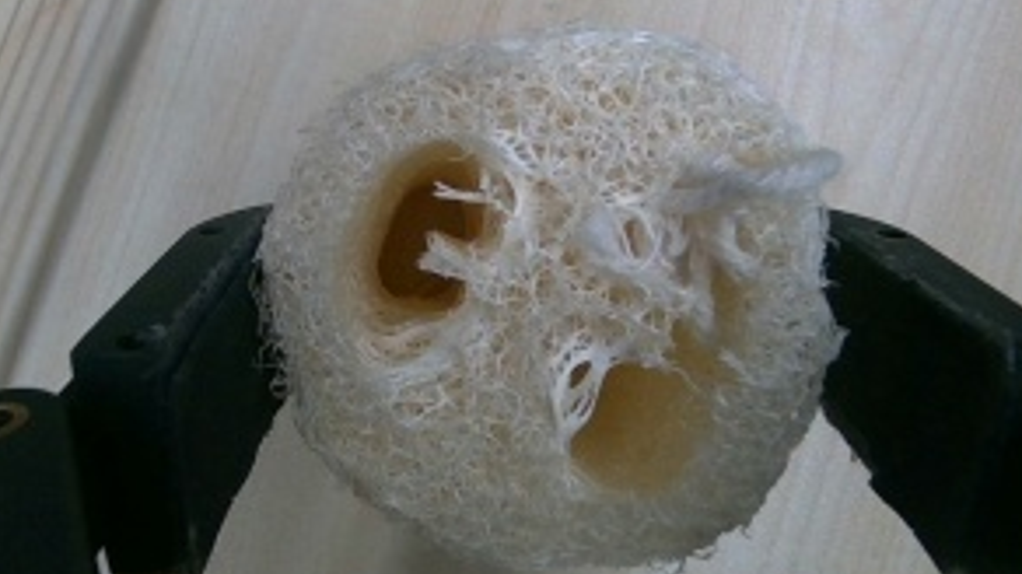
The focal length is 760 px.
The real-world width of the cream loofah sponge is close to 0.05m.
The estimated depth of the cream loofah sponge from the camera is 0.08m.
